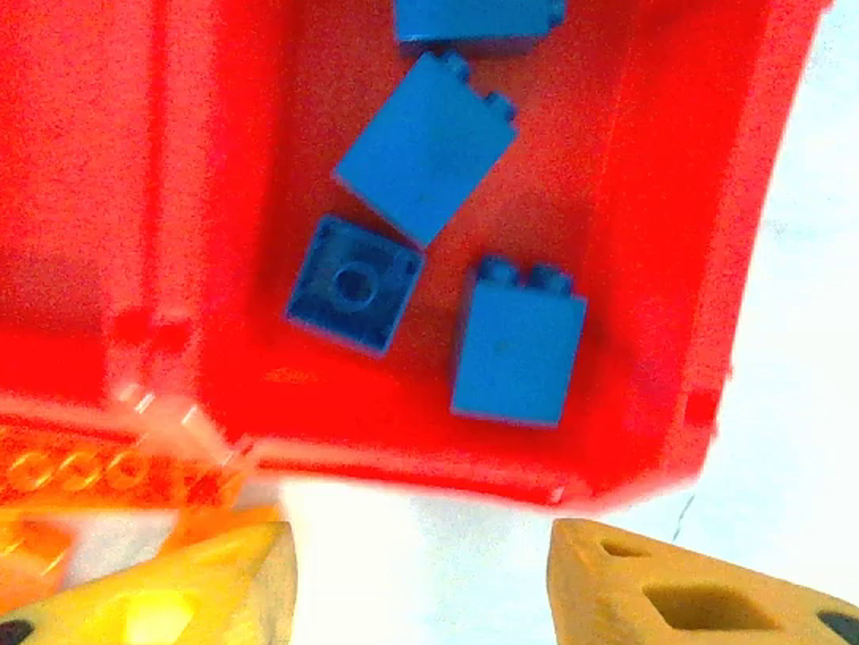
Gripper direction (vertical, image) to get away from the blue lego at (x=438, y=137): down.
To avoid the blue brick at (x=522, y=330), the gripper should sidestep left.
In this shot, the vertical image direction of the blue lego at (x=438, y=137) with respect to the blue brick at (x=522, y=330) is up.
